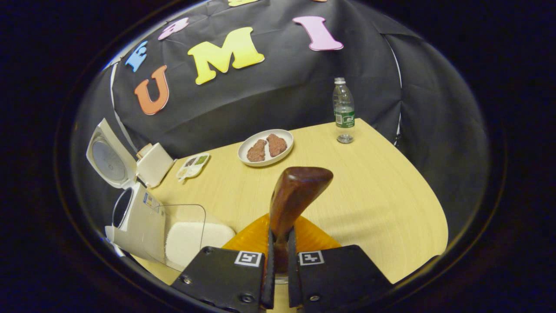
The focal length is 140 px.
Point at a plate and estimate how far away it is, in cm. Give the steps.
Location: (280, 133)
Opposite edges: (238, 157), (293, 139)
Apparent size = sqrt((293 - 238)**2 + (157 - 139)**2) = 58 px
Physical size ~ 20.5 cm
Distance from the camera = focal length * physical size / apparent size = 140 * 20.5 / 58 = 49.5 cm
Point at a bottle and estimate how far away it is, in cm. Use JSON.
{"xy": [342, 99], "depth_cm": 31.4}
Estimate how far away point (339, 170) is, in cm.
32.4
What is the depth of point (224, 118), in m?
0.626
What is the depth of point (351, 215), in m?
0.220
